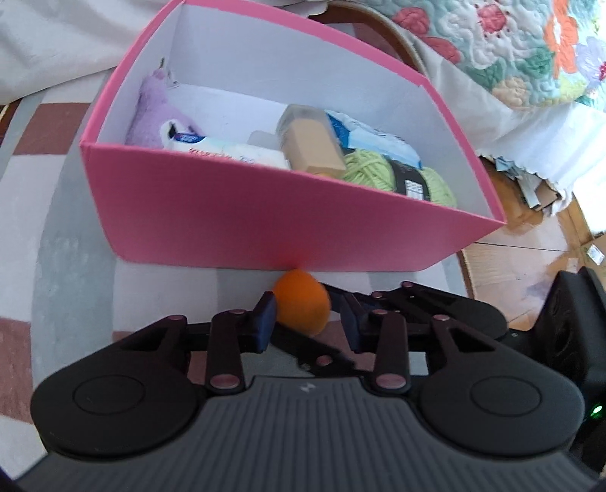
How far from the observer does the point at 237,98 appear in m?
0.280

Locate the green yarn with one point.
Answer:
(401, 175)

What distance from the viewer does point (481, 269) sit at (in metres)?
0.366

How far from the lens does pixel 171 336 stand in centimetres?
8.0

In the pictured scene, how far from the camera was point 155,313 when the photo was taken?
0.158 meters

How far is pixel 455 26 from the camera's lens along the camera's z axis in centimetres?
24.0

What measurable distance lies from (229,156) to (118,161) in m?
0.083

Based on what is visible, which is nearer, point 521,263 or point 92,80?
point 92,80

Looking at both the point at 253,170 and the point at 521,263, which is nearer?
the point at 253,170

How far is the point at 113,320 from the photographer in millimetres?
142

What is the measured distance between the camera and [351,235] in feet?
0.559

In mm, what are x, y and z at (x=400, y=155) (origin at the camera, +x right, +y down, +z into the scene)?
(87, -73, 245)

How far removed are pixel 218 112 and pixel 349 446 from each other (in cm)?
28.8

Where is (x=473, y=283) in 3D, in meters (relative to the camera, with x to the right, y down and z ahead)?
(0.225, 0.066, 0.331)

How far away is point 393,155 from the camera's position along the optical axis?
24.2 centimetres

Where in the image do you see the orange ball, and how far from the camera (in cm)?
[300, 307], 16.7 cm

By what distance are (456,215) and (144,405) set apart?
7.27 inches

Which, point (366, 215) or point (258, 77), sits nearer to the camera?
point (366, 215)

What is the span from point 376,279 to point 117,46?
0.356m

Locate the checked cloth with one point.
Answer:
(57, 226)

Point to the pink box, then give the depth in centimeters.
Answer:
(264, 211), 13.2 centimeters
